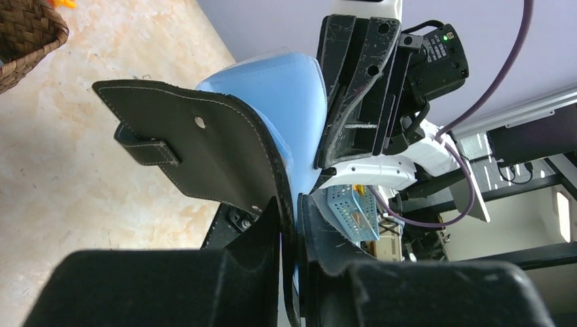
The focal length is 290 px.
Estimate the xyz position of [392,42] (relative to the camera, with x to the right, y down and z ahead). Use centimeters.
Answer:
(6.9, -8.4, 20.4)

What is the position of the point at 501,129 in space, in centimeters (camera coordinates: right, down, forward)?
(59.2, -9.8, 82.9)

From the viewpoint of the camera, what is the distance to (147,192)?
1.122 ft

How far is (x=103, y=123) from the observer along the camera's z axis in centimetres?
32.0

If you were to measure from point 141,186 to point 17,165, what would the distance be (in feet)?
0.373

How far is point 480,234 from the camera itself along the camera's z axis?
4.412m

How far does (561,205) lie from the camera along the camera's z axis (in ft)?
12.720

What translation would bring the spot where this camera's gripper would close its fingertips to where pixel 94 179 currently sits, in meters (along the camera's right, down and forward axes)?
(-0.199, -0.003, 0.143)

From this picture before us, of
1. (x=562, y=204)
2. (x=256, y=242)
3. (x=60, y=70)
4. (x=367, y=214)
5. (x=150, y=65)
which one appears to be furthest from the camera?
(x=562, y=204)

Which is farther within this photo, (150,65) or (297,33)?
(297,33)

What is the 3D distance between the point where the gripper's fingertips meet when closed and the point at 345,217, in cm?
74.0

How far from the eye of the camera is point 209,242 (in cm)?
40.1

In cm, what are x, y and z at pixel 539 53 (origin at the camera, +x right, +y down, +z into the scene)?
(53.0, -23.6, 62.5)

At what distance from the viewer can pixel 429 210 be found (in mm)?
4487

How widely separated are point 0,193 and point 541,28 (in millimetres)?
872

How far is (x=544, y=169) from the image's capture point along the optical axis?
4.189m

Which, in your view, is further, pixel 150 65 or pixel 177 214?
pixel 150 65

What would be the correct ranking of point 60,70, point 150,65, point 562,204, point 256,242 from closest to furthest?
1. point 256,242
2. point 60,70
3. point 150,65
4. point 562,204

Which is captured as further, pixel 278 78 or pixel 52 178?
pixel 52 178

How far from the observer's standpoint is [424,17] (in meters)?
0.604

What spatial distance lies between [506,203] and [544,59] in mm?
4751

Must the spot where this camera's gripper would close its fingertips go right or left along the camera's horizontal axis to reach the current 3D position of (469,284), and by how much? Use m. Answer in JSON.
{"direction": "right", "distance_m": 0.020}

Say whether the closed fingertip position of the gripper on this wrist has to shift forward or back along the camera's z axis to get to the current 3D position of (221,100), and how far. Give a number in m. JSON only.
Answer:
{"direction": "back", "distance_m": 0.023}

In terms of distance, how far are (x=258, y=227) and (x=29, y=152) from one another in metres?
0.263

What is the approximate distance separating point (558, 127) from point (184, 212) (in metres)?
0.945

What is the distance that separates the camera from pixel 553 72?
2.132ft

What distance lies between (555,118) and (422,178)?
1.763 ft
